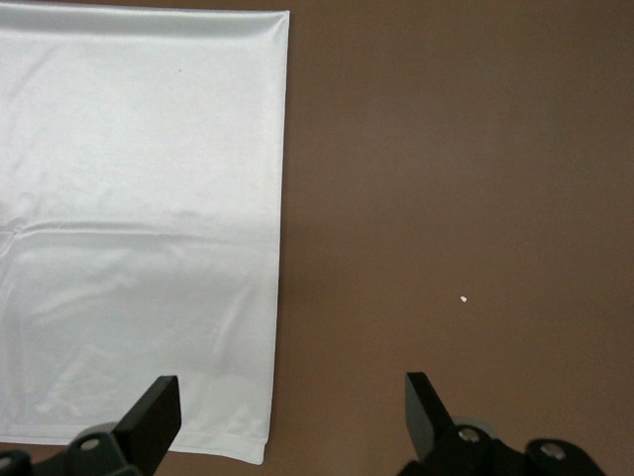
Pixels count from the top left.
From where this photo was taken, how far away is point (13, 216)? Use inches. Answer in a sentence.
In camera coordinates, point (13, 216) has a depth of 23.7 inches.

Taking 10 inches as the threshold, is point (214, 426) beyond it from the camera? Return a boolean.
True

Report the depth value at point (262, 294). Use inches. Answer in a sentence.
Point (262, 294) has a depth from the camera of 24.0 inches.

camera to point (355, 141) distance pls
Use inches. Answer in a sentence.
The distance between the lens and point (355, 141) is 22.4 inches.

